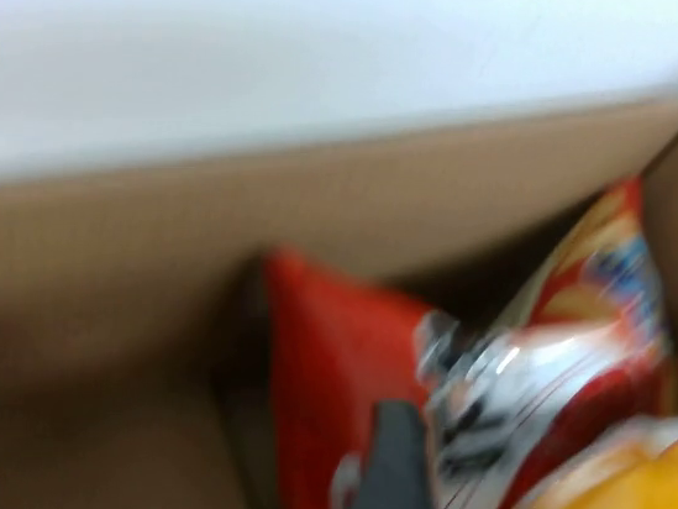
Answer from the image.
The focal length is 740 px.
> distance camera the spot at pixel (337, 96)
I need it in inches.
9.6 in
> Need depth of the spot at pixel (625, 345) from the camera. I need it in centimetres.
26.6 cm
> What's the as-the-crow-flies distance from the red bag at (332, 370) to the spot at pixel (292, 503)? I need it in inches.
2.4 in
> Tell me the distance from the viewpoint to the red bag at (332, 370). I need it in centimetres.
25.0 cm
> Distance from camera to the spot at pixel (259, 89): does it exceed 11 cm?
yes
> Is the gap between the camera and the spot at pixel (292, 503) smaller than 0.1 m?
no
